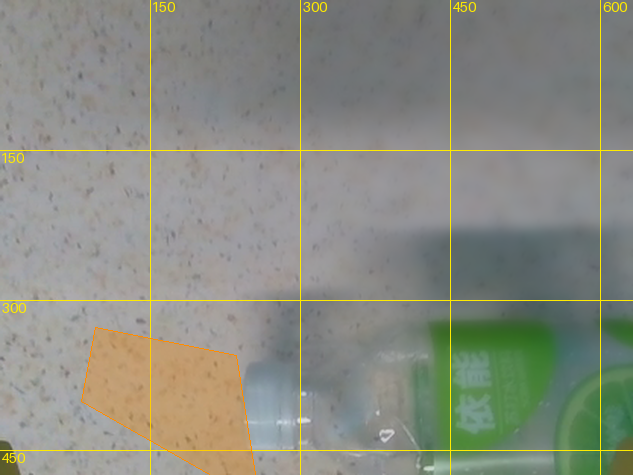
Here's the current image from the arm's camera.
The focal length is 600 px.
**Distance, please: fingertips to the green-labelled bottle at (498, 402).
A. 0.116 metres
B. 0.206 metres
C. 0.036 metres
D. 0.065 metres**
A

